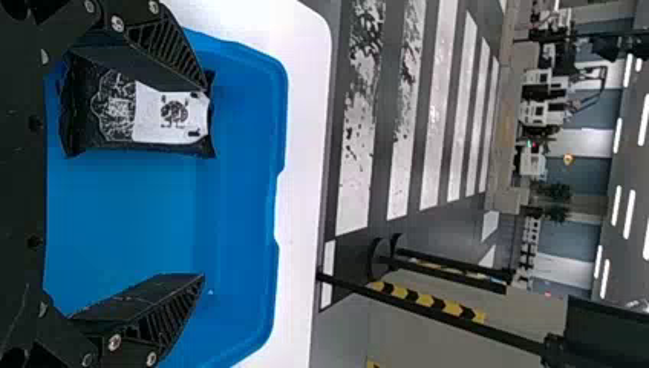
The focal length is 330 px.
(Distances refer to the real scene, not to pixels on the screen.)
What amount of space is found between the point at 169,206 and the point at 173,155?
54 millimetres

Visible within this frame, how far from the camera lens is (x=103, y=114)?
0.253m

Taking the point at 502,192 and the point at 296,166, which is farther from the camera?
the point at 502,192

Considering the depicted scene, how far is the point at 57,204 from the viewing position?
0.869ft

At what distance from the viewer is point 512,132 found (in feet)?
21.705

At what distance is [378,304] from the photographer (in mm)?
2518

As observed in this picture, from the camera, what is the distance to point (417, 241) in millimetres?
3303

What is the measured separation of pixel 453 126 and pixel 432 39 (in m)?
1.207

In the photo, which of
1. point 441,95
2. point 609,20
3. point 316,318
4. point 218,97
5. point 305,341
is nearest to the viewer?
point 218,97

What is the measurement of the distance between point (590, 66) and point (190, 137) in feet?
38.486

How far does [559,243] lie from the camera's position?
10.875m

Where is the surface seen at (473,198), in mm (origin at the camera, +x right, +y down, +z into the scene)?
(2352, 250, 5221)

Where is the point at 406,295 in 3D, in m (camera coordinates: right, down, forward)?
(0.589, 0.813, 2.389)

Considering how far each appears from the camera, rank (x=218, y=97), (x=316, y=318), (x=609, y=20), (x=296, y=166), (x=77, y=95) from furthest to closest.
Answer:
(x=609, y=20) → (x=316, y=318) → (x=296, y=166) → (x=218, y=97) → (x=77, y=95)

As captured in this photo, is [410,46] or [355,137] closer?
[355,137]

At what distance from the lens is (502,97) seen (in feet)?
20.215

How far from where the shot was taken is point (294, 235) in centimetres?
51.8

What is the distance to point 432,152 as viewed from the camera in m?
3.366

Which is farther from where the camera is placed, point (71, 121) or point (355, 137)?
point (355, 137)

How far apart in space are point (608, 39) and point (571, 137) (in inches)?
234.81

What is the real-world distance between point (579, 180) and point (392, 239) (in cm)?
1058.6

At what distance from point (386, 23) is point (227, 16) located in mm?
2163

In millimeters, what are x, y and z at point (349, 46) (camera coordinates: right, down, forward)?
(146, -797, 1936)
